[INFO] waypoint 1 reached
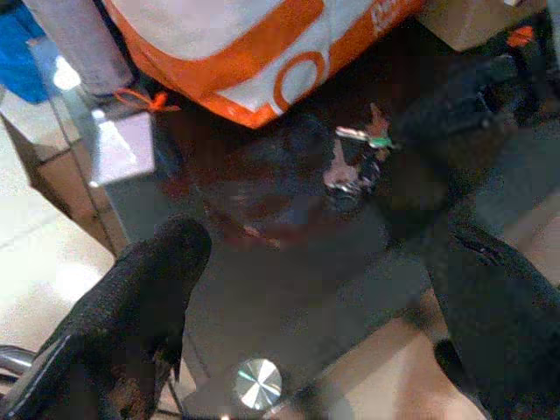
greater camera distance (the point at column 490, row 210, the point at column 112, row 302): the point at column 490, row 210
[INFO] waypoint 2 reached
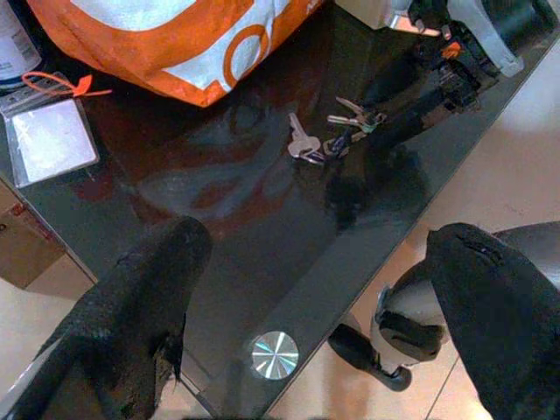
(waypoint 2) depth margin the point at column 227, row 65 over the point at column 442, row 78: 57 mm
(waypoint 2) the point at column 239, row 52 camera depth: 313 mm
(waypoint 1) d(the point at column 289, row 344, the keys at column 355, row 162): 164 mm
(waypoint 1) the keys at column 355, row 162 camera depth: 317 mm
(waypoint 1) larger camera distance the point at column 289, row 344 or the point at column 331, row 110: the point at column 331, row 110
